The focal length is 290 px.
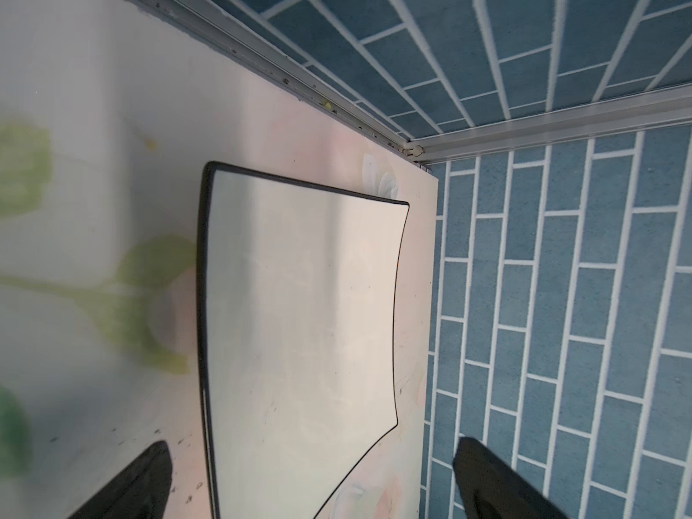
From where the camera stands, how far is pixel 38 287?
0.083 meters

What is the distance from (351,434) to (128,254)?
0.249 metres

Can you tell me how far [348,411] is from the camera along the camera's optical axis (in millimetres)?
264

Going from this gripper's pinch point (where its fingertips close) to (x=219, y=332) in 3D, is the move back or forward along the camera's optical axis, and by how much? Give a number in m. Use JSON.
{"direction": "forward", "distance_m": 0.052}

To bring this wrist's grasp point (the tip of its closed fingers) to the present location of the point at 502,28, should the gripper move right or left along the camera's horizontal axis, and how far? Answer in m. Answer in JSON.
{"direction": "right", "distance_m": 0.129}

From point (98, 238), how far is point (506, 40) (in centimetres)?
32.1

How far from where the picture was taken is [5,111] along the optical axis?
3.09 inches

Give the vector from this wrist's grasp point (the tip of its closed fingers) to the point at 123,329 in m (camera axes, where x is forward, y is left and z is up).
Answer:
(0.015, 0.076, 0.033)

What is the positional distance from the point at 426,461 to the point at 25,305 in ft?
2.015

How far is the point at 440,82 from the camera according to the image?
32.6cm

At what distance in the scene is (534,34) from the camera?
0.873 ft

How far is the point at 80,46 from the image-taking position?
0.310ft

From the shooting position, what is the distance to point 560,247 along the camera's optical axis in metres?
0.429

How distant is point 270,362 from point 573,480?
0.499m

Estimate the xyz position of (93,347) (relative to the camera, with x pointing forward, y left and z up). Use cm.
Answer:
(9.5, 9.4, -3.0)

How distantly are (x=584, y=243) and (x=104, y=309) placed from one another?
508 millimetres

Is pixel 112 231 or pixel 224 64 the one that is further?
pixel 224 64

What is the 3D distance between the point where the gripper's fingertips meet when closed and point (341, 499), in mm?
231

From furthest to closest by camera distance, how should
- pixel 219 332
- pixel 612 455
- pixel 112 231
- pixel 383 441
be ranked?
pixel 612 455 > pixel 383 441 > pixel 219 332 > pixel 112 231

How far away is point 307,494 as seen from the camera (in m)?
0.213

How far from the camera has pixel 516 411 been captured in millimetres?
458

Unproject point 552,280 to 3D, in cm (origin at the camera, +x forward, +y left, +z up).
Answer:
(43.4, -27.7, -3.0)

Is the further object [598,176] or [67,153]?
[598,176]

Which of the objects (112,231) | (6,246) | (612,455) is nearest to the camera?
(6,246)

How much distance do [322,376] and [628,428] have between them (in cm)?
42.9

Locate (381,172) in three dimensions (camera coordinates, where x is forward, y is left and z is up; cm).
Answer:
(30.9, -3.3, 8.0)

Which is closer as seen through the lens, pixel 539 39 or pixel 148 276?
pixel 148 276
